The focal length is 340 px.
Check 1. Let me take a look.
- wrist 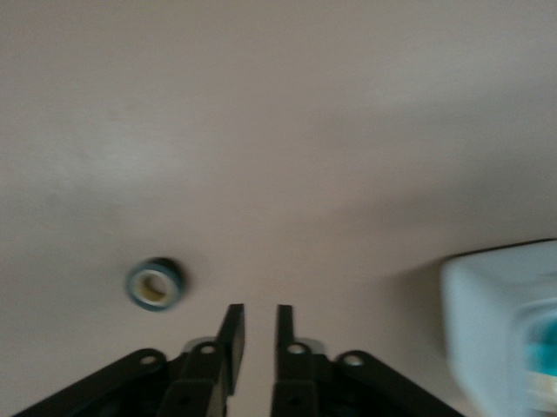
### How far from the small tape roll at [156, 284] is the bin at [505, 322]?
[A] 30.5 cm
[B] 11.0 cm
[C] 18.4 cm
A

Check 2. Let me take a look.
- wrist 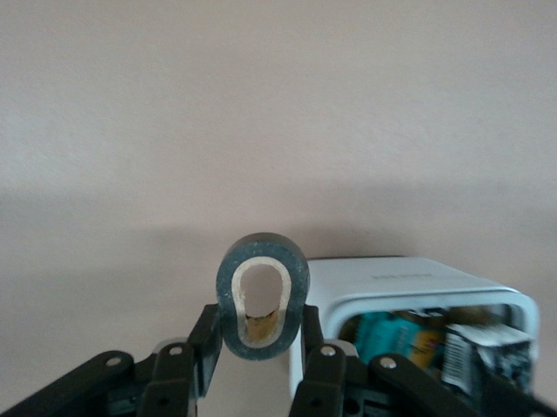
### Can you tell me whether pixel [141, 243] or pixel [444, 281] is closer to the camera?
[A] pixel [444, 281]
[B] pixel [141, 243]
A

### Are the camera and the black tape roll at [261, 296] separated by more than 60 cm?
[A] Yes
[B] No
B

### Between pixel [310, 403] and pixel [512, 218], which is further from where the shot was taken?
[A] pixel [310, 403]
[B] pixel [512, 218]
B

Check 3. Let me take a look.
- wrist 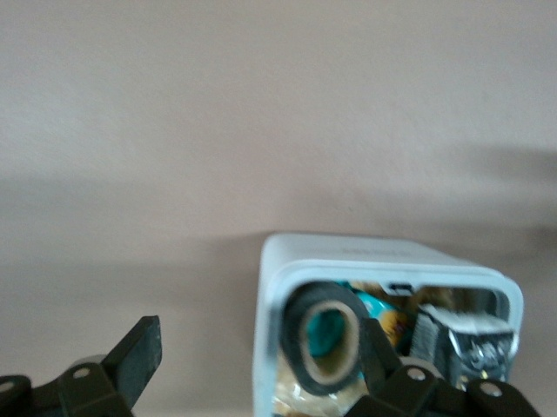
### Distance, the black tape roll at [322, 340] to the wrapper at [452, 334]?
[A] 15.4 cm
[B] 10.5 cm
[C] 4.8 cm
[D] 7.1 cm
D

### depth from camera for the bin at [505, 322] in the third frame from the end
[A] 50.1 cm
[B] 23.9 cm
B

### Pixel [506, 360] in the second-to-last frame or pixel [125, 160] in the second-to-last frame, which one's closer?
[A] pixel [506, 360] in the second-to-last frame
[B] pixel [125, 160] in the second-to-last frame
A

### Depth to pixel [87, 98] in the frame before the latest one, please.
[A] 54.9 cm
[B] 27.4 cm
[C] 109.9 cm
B

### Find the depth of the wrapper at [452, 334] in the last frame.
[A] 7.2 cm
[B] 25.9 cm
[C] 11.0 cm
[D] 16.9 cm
D

